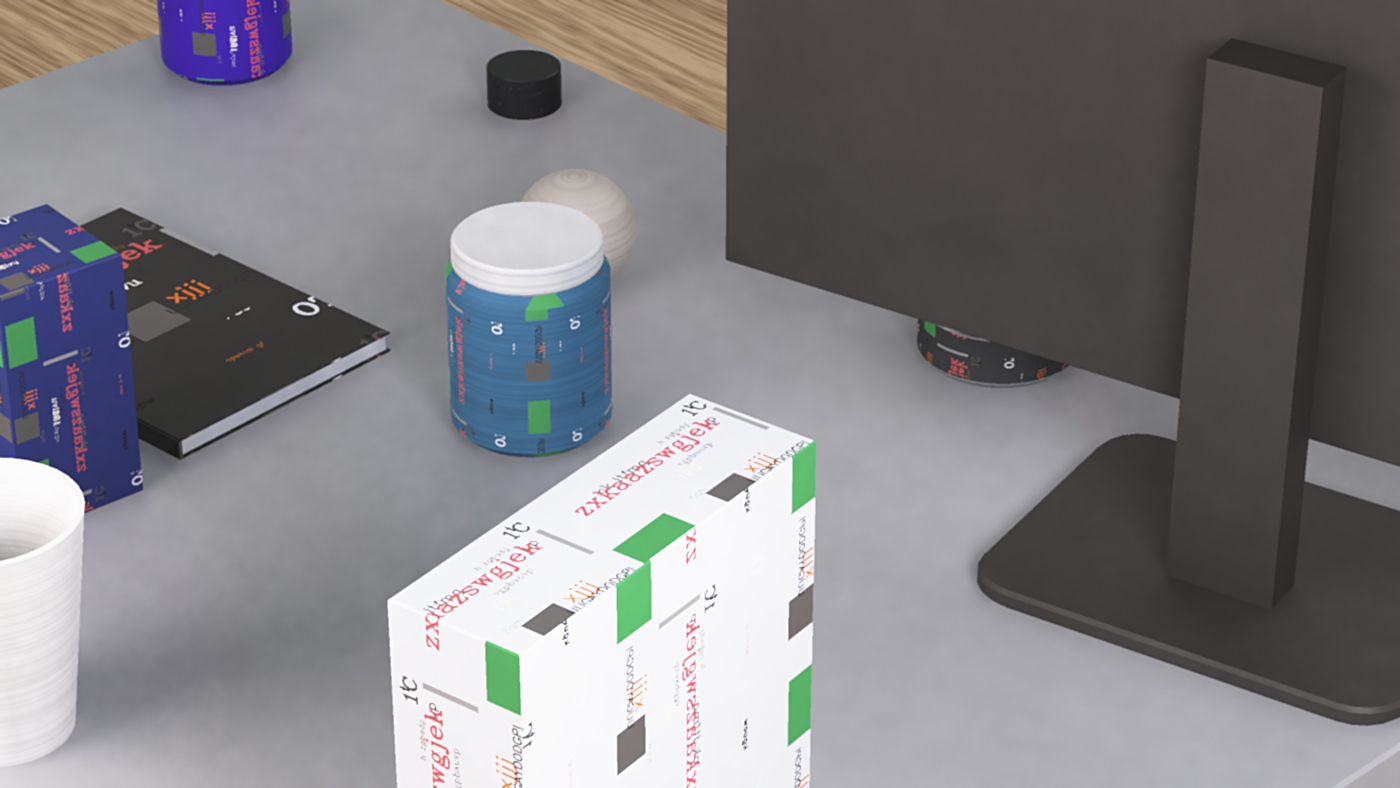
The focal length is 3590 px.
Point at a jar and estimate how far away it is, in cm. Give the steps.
Position in the image: (529, 329)
Opposite edges: (527, 202), (530, 456)
Size in the image = √((530 - 527)² + (456 - 202)²) = 254 px
Real size ≈ 12.9 cm
Depth = focal length × real size / size in the image = 3590 × 12.9 / 254 = 182.3 cm
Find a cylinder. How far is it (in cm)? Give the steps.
Position in the image: (524, 84)
Opposite edges: (487, 85), (560, 85)
Size in the image = 560 - 487 = 73 px
Real size ≈ 4.4 cm
Depth = focal length × real size / size in the image = 3590 × 4.4 / 73 = 216.4 cm
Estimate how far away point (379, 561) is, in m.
1.735
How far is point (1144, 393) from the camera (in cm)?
187.4
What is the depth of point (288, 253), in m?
2.006
